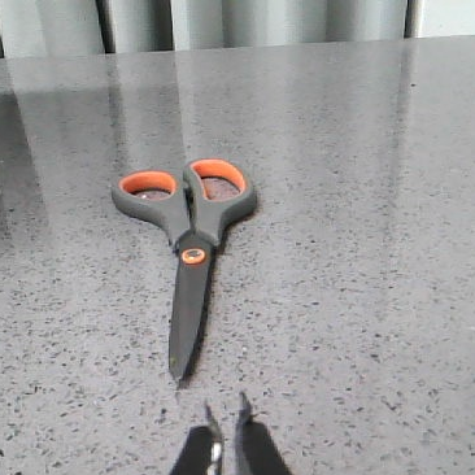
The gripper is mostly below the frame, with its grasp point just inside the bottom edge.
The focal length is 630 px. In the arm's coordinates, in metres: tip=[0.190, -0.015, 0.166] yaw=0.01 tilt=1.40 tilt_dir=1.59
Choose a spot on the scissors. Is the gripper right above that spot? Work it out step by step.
Scissors: at (188, 232)
Where the gripper would land: below the picture
Gap right in the picture ≈ -0.018 m
Gap up in the picture ≈ 0.195 m
Picture right, in the arm's axes = (cos(yaw), sin(yaw)) = (cos(0.01), sin(0.01)) = (1.000, 0.010)
Picture up, in the arm's axes = (-sin(yaw), cos(yaw)) = (-0.010, 1.000)
Move = gap right × picture right + gap up × picture up = -0.018 × (1.000, 0.010) + 0.195 × (-0.010, 1.000) = (-0.020, 0.195) m
New position = tip + move = (0.190, -0.015) + (-0.020, 0.195) = (0.170, 0.180) m
Length of the move = √((-0.020)² + 0.195²) = 0.196 m
Lined up (within 0.02 m)? 0.196 ≥ 0.02, so no
